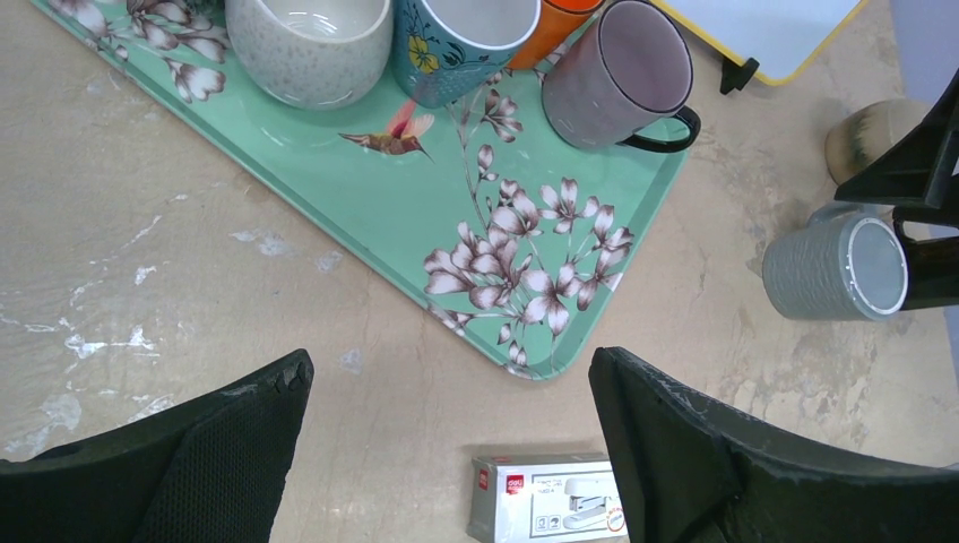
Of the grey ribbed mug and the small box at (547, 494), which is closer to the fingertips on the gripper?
The small box.
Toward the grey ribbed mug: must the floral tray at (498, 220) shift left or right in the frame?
Right.
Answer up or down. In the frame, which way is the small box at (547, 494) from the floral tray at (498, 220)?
Down.
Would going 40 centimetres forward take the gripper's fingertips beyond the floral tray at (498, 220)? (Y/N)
Y.
